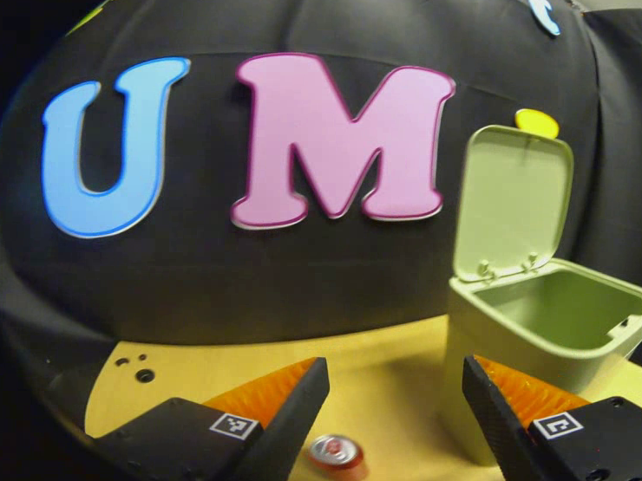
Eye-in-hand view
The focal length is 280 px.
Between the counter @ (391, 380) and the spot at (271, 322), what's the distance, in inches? Around 10.5 in.
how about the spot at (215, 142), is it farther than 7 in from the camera Yes.
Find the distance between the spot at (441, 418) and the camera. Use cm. Around 32.9 cm.
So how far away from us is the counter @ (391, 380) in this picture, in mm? Around 445 mm.
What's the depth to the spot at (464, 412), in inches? Around 10.0 in.
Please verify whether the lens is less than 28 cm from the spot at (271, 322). No.
